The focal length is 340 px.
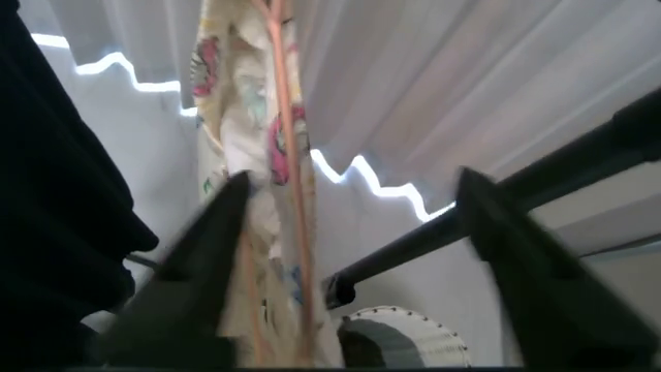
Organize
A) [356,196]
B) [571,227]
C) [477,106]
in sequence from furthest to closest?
[356,196], [571,227], [477,106]

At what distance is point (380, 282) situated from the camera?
1181 millimetres

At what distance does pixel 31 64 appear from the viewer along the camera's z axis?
0.340m

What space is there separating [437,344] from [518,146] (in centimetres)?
48.6

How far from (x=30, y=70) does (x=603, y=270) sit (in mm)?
1424

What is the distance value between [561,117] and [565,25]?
0.654 feet

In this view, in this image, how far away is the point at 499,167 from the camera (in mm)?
834

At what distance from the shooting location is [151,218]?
1.007 metres

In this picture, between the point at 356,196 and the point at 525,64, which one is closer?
the point at 525,64

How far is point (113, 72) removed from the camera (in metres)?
1.067

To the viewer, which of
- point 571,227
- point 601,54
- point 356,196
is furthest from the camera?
point 356,196

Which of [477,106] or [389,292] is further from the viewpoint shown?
[389,292]

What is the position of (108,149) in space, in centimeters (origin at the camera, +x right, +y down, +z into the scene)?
(-69.1, -11.6, 102.8)

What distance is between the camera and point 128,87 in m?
1.077

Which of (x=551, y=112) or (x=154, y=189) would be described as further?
(x=154, y=189)

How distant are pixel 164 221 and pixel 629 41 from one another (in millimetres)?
1140

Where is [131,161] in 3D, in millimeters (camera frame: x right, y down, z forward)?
(-625, -78, 1040)

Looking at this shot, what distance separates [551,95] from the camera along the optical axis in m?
0.611

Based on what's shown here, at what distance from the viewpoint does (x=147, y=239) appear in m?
0.668

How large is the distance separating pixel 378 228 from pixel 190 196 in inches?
25.72

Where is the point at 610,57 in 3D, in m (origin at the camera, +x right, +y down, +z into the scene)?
(0.445, -0.205, 0.521)

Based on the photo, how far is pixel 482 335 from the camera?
3.956 feet

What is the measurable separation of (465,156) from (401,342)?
1.654 feet
